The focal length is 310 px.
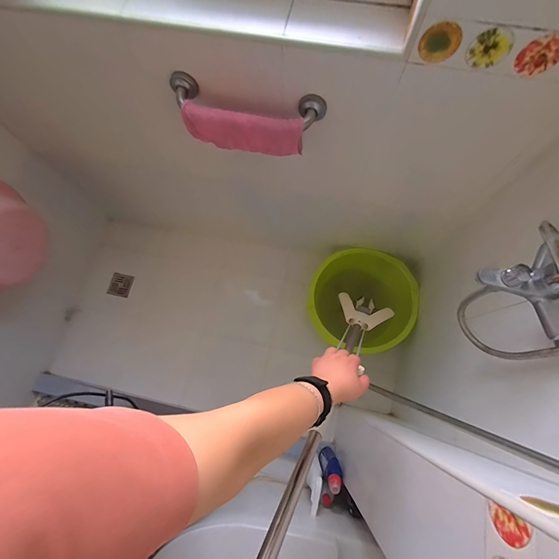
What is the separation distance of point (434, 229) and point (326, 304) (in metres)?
0.517

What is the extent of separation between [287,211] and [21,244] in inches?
37.28

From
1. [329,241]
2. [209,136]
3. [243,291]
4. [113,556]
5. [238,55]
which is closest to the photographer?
[113,556]

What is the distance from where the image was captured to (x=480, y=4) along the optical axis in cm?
43.2

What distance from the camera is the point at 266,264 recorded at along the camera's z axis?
4.815ft

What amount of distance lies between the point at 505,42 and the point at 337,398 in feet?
1.960

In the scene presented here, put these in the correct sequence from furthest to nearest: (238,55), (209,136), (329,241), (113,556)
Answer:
(329,241) > (209,136) > (238,55) > (113,556)

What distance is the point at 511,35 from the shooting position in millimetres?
457

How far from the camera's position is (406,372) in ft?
4.074

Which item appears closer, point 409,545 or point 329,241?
point 409,545

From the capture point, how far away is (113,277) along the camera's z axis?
151.4 centimetres

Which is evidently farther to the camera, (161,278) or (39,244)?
(161,278)

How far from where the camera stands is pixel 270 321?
4.724 feet

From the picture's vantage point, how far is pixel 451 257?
3.511 ft

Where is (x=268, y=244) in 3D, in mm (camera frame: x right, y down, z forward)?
(-55, -166, 1456)

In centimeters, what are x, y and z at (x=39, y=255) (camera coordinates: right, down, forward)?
(-79.8, -8.1, 102.0)

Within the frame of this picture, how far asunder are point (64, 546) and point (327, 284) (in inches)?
48.30

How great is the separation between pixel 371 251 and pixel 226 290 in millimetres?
697

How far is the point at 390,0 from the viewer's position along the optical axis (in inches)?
21.34

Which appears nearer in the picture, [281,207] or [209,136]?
[209,136]

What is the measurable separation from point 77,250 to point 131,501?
172.5 centimetres

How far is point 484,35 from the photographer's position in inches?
18.20

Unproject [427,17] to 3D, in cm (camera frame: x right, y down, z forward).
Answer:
(22.0, -38.9, 45.4)
